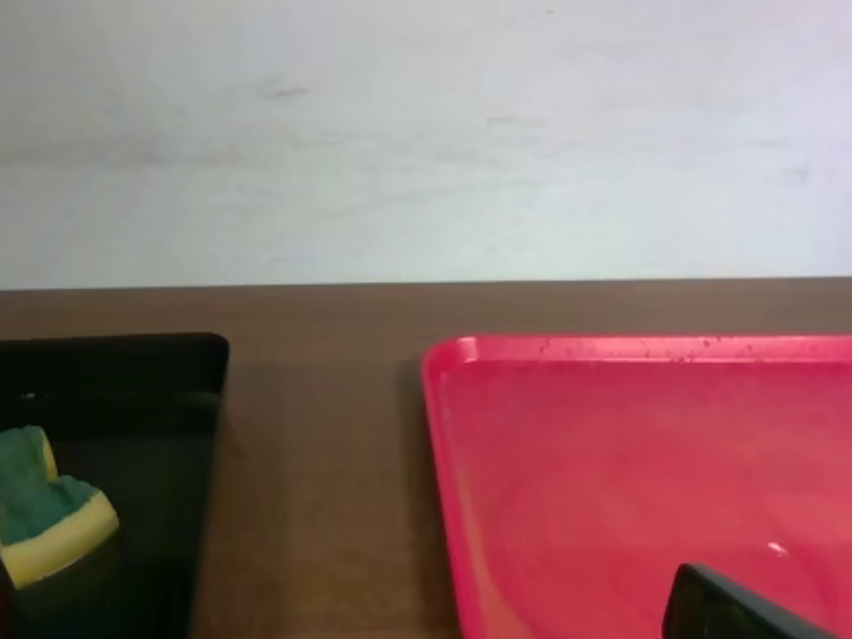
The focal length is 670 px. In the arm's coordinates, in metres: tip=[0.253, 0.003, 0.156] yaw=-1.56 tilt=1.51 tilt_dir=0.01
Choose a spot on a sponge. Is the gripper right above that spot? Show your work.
Sponge: pixel (48, 519)
Where the gripper would land: below the image
Offset right in the image: about -0.143 m
Offset up in the image: about 0.176 m
Image right, in the arm's axes = (cos(yaw), sin(yaw)) = (cos(-1.56), sin(-1.56)) = (0.011, -1.000)
Image up, in the arm's axes = (-sin(yaw), cos(yaw)) = (1.000, 0.011)
Move = offset right * image right + offset up * image up = -0.143 * (0.011, -1.000) + 0.176 * (1.000, 0.011) = (0.174, 0.145) m
New position = tip + move = (0.253, 0.003) + (0.174, 0.145) = (0.427, 0.148) m
Distance to move = sqrt(0.174^2 + 0.145^2) = 0.226 m
Lined up (within 0.02 m)? 0.226 >= 0.02, so no
